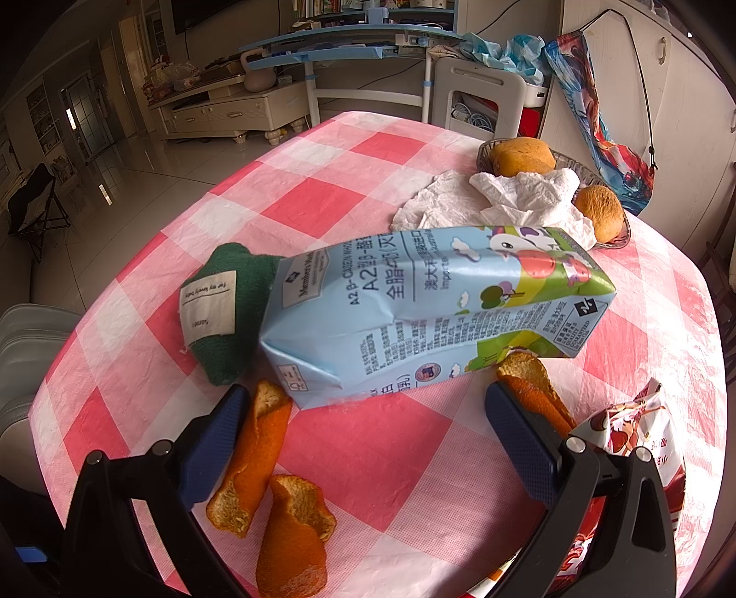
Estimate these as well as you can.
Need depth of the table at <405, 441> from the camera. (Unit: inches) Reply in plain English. Looks like 4.1 in.
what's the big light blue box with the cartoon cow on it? It's a milk carton lying on its side.
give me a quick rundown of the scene A two-jaw gripper is over a table with a checked cloth, with a carton lying in the middle and pieces of orange peel near the jaws. There's also a green fabric item, a crinkled snack wrapper, and a basket with round orange-brown items and white cloth or tissue. Behind it is a tiled room with cabinets, a desk and some chairs.
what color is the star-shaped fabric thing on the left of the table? It's dark green, with a pale label on it.
